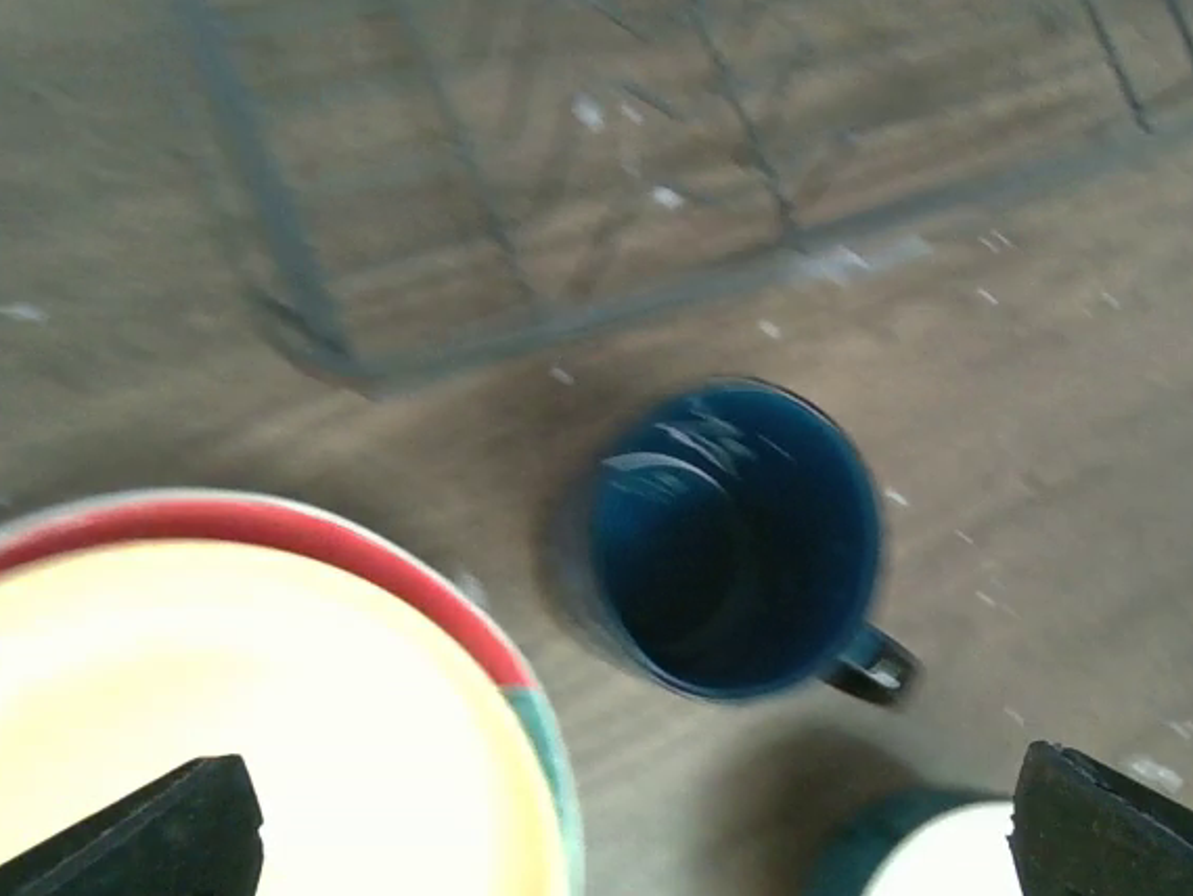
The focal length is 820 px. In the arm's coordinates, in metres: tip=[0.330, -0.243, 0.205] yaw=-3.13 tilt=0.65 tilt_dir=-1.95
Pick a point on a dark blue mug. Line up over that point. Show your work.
Dark blue mug: at (716, 545)
Going straight down, the gripper lands at: (490, 702)
Gap right in the picture ≈ 0.084 m
Gap up in the picture ≈ 0.051 m
Picture right, in the arm's axes = (cos(yaw), sin(yaw)) = (cos(-3.13), sin(-3.13)) = (-1.000, -0.012)
Picture up, in the arm's axes = (-sin(yaw), cos(yaw)) = (0.012, -1.000)
Move = gap right × picture right + gap up × picture up = 0.084 × (-1.000, -0.012) + 0.051 × (0.012, -1.000) = (-0.083, -0.052) m
Goal = tip + move = (0.330, -0.243) + (-0.083, -0.052) = (0.247, -0.295) m
Length of the move = √((-0.083)² + (-0.052)²) = 0.098 m
Lined up before the move (within 0.02 m)? 0.098 ≥ 0.02, so no
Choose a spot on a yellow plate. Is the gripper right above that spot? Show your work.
Yellow plate: at (107, 666)
Going straight down, the gripper lands at: (490, 702)
Gap right in the picture ≈ -0.104 m
Gap up in the picture ≈ 0.011 m
Picture right, in the arm's axes = (cos(yaw), sin(yaw)) = (cos(-3.13), sin(-3.13)) = (-1.000, -0.012)
Picture up, in the arm's axes = (-sin(yaw), cos(yaw)) = (0.012, -1.000)
Move = gap right × picture right + gap up × picture up = -0.104 × (-1.000, -0.012) + 0.011 × (0.012, -1.000) = (0.104, -0.010) m
Goal = tip + move = (0.330, -0.243) + (0.104, -0.010) = (0.434, -0.253) m
Length of the move = √(0.104² + (-0.010)²) = 0.104 m
Lined up (within 0.02 m)? 0.104 ≥ 0.02, so no
